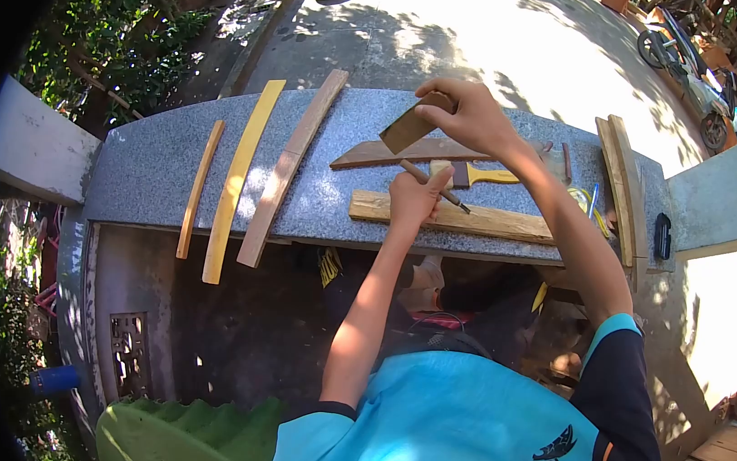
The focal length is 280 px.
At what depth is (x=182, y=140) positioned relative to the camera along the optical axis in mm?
534

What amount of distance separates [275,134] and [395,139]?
27.4 cm

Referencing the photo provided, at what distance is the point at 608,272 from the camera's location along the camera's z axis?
197 millimetres

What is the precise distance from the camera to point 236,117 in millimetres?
523

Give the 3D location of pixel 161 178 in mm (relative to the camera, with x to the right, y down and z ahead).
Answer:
(-493, -129, 519)

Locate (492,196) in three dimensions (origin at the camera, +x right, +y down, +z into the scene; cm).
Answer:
(21.1, -6.2, 44.4)

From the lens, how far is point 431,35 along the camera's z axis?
5.537 feet

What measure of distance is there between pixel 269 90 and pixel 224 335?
1.04 m

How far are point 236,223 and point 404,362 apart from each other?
370 millimetres

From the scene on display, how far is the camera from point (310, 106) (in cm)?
48.2

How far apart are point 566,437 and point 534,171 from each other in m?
0.25

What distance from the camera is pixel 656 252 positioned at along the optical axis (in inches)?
15.49

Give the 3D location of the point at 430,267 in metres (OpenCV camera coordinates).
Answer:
(0.195, 0.115, 0.856)

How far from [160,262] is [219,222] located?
0.95m

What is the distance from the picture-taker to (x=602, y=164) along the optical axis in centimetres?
44.7

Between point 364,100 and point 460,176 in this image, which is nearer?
point 460,176

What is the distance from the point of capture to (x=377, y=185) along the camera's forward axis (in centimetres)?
46.1

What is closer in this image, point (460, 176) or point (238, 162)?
point (460, 176)

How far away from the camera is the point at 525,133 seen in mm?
468

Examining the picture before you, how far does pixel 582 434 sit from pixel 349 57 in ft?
6.76
